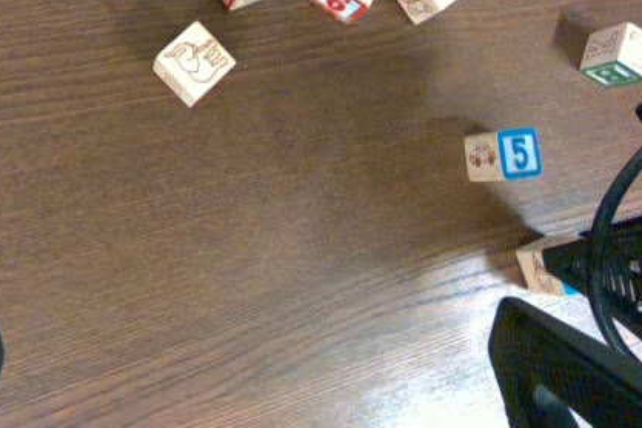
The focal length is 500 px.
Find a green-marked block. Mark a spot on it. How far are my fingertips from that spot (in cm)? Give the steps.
Where the fingertips would meet: pixel (245, 329), depth ≈ 9.5 cm
Green-marked block: pixel (618, 50), depth ≈ 33.9 cm
Forward = object depth − fingertip depth = 33.9 − 9.5 = 24.4 cm
Right of the fingertips ≈ 25.3 cm
Down from the fingertips ≈ -10.4 cm
Total distance = √(forward² + right² + down²) = √(24.4² + 25.3² + (-10.4)²) = 36.7 cm
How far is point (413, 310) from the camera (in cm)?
31.3
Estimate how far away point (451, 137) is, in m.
0.333
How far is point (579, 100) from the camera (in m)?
0.364
